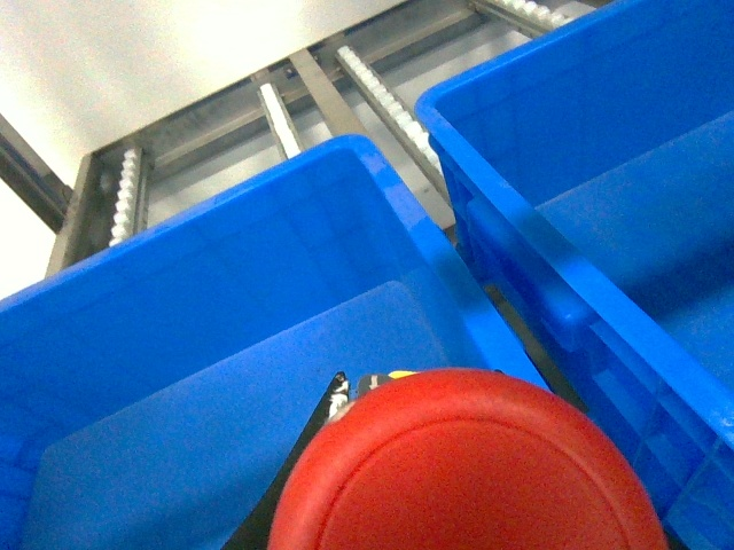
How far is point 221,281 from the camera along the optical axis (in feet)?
1.26

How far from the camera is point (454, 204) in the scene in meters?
0.37

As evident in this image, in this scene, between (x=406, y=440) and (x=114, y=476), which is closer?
(x=406, y=440)

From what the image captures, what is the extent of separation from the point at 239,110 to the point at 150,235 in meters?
0.68

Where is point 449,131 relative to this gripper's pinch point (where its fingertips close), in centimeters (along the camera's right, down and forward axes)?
(3.9, -12.7, 20.8)

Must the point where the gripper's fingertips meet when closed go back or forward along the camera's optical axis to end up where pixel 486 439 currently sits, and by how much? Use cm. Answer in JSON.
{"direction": "back", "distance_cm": 4.2}

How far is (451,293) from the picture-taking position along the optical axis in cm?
22.4

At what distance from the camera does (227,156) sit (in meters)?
0.94

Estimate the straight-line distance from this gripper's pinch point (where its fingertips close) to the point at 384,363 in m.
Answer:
0.30

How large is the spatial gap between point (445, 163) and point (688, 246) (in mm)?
228

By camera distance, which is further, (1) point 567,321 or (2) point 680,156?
(2) point 680,156

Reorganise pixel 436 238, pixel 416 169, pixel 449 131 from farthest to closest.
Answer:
pixel 416 169 → pixel 449 131 → pixel 436 238

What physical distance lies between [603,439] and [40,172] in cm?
94.8

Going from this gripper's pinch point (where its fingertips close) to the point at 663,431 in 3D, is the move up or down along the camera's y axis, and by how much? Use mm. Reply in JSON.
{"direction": "down", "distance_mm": 44}

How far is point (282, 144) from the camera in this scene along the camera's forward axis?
2.502ft

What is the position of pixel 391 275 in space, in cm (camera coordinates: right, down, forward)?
(1.3, -1.0, 44.3)

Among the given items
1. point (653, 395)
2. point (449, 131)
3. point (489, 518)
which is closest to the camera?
point (489, 518)

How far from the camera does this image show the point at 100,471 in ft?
1.38

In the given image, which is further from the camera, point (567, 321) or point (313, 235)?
point (313, 235)

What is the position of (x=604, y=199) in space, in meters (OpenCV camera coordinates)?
(0.215, -0.082, 0.435)

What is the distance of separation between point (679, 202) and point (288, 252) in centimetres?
35.1

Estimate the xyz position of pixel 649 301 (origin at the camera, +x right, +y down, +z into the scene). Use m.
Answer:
(0.218, 0.012, 0.367)

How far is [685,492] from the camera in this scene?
21.2 centimetres

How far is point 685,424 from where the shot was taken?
17.7 centimetres

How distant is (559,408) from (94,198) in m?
0.95

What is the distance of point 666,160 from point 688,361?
352 mm

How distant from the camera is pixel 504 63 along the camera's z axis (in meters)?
0.34
